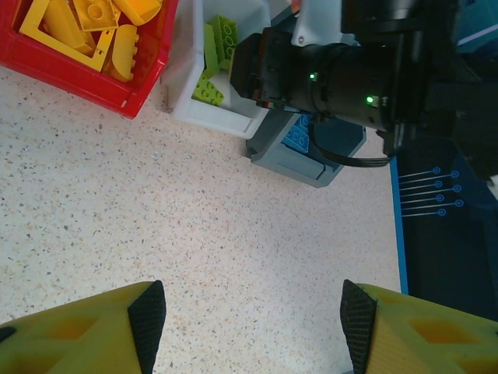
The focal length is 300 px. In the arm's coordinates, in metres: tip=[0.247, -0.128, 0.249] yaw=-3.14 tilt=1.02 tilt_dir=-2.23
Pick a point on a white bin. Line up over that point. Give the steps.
White bin: pixel (237, 117)
Spot straight below the gripper: (60, 277)
Gap right in the image ~ 0.156 m
Gap up in the image ~ 0.193 m
Image right, in the arm's axes = (cos(yaw), sin(yaw)) = (cos(-3.14), sin(-3.14)) = (-1.000, -0.002)
Image up, in the arm's axes = (-sin(yaw), cos(yaw)) = (0.002, -1.000)
Move = gap right * image right + gap up * image up = 0.156 * (-1.000, -0.002) + 0.193 * (0.002, -1.000) = (-0.156, -0.193) m
New position = tip + move = (0.247, -0.128) + (-0.156, -0.193) = (0.091, -0.321) m
Distance to move = sqrt((-0.156)**2 + (-0.193)**2) = 0.248 m
Lined up before the move (within 0.02 m)? 0.248 >= 0.02, so no
